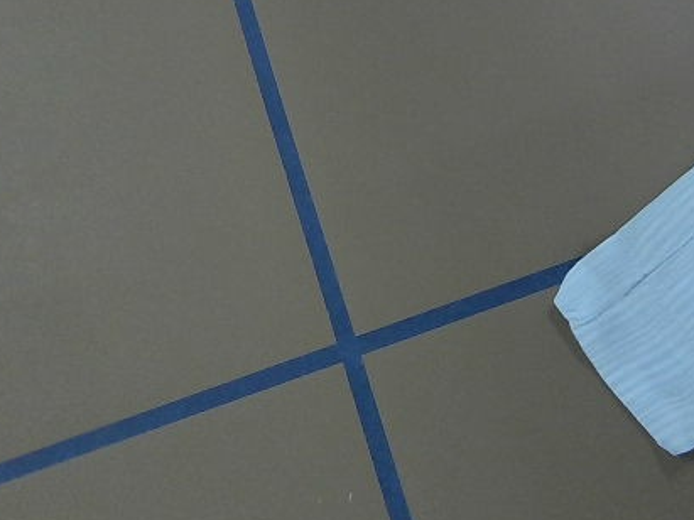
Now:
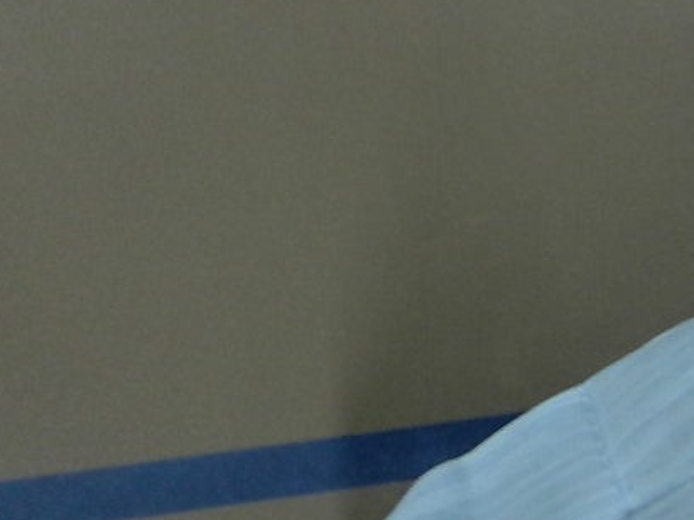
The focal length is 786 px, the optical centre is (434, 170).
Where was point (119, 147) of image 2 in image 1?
[424, 191]
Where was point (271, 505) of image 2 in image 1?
[513, 303]
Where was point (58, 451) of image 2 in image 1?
[431, 301]
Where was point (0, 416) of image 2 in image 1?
[408, 293]
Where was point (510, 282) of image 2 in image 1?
[579, 205]
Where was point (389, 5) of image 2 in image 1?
[508, 117]
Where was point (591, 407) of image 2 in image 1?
[621, 241]
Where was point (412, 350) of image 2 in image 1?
[550, 237]
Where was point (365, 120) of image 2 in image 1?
[510, 160]
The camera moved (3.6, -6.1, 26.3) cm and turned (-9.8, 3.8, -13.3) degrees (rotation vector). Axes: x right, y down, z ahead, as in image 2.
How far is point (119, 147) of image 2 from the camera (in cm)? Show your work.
In image 1: (424, 191)
Lens distortion: small
Without the rotation = (424, 191) rotated by (9.8, -3.8, 13.3) degrees = (383, 48)
Shift in x = 383 - 119 = 264 px
Pixels from centre = 383 - 434 = -51 px
Depth = (focal length * move right - pixels from centre * move ahead) / shift = (786 * 3.6 - (-51) * 26.3) / 264 = (2829.6 - (-1341.3)) / 264 = 4170.9 / 264 = 15.8 cm
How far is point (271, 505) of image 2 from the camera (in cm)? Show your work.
In image 1: (513, 303)
Lens distortion: small
Without the rotation = (513, 303) rotated by (9.8, -3.8, 13.3) degrees = (443, 177)
Shift in y = 177 - 505 = -328 px
Pixels from centre = 177 - 170 = 7 px
Depth = (focal length * move down - pixels from centre * move ahead) / shift = (786 * (-6.1) - 7 * 26.3) / (-328) = (-4794.6 - 184.1) / (-328) = -4978.7 / (-328) = 15.2 cm
